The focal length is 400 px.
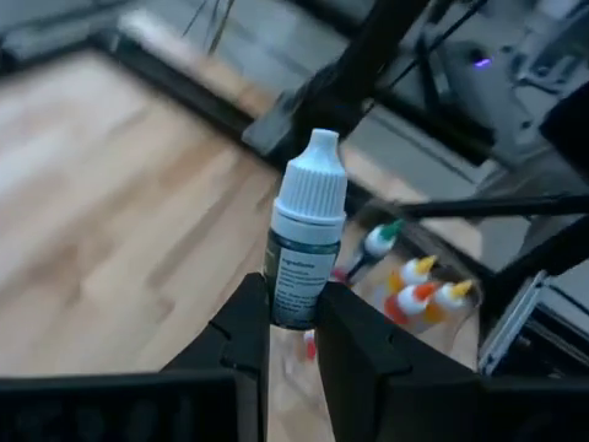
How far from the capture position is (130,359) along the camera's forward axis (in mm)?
351

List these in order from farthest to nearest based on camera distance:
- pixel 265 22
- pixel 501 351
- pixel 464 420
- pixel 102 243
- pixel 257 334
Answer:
pixel 265 22 → pixel 501 351 → pixel 102 243 → pixel 257 334 → pixel 464 420

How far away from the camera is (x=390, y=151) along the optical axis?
2.441m

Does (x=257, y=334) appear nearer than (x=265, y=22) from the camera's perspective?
Yes

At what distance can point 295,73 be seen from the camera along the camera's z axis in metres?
2.703

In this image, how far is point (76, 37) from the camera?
577 mm

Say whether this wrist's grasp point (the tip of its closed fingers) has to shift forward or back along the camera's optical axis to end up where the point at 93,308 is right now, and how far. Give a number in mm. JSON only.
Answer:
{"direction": "forward", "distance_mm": 254}

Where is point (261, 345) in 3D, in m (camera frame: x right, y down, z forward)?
(-0.006, 0.021, 0.067)

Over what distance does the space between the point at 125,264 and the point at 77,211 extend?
3.31 inches

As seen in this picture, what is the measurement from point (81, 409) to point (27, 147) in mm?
515

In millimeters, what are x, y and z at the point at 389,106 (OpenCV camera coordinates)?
(195, -238, 848)

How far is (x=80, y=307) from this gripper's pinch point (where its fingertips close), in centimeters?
32.7

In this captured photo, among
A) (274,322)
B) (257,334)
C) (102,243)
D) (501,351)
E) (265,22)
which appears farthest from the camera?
(265,22)

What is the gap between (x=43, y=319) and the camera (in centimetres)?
33.8

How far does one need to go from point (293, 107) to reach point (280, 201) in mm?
517

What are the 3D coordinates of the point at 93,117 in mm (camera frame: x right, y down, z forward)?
(-272, -141, 516)

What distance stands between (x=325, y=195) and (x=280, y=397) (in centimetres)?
35.4

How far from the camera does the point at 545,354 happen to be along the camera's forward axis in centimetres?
62.3

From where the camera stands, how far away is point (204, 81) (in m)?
0.663

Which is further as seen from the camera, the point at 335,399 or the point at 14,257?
the point at 14,257

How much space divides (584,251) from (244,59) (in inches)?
94.39

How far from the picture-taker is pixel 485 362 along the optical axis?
0.543 metres

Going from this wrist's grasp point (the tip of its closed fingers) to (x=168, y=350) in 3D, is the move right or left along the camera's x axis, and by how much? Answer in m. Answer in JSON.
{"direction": "left", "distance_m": 0.122}

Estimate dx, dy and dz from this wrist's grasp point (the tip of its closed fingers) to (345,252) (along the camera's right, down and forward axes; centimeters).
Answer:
(6.8, 2.3, 44.6)

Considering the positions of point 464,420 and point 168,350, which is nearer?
point 464,420

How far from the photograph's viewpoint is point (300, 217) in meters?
0.088

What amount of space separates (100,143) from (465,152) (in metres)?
0.714
